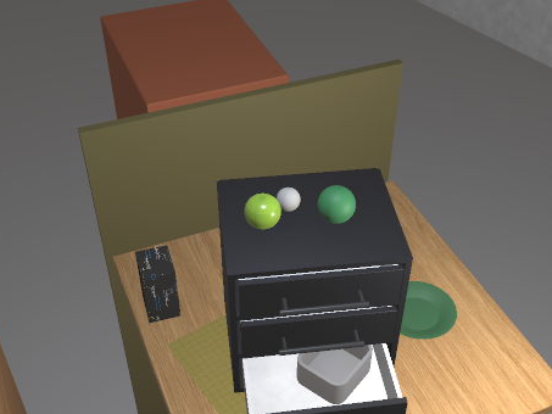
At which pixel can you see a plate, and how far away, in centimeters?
[427, 312], 158.8 centimeters

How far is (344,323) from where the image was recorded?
52.31 inches

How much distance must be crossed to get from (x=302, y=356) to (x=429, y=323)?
30.8 centimetres

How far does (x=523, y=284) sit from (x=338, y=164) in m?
1.137

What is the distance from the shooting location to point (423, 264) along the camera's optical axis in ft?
5.579

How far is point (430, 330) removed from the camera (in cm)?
154.5

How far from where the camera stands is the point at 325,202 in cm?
128.5

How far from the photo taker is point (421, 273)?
5.512 feet

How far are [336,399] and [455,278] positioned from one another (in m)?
0.445

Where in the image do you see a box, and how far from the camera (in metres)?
(159,283), 1.505 metres

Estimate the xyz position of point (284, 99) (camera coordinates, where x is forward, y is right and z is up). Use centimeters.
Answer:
(168.6, 1.9, 23.9)

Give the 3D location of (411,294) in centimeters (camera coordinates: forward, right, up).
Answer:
(162.2, 29.3, -18.8)

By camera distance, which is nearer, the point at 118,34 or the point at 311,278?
the point at 311,278

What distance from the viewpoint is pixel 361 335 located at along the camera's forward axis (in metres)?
1.358

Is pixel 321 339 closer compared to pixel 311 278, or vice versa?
pixel 311 278

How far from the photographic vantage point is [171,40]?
97.20 inches

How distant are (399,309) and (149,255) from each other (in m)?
0.520

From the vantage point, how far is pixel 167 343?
1.530 m
